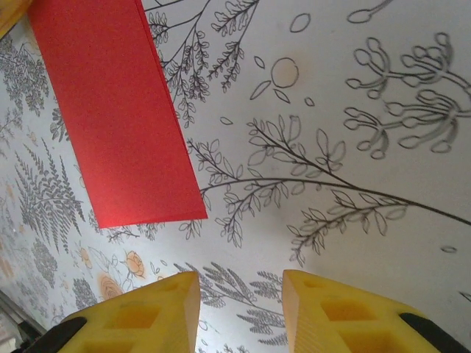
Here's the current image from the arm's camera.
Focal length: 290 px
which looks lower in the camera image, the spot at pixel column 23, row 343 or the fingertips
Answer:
The spot at pixel column 23, row 343 is lower in the camera image.
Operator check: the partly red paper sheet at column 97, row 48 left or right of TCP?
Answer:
Easy: left.
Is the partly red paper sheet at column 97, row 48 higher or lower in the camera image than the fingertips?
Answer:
The partly red paper sheet at column 97, row 48 is higher in the camera image.
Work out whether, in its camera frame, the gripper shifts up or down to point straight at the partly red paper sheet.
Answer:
Nudge it up.
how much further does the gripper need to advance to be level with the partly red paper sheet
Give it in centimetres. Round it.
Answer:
I'd say 8 cm.
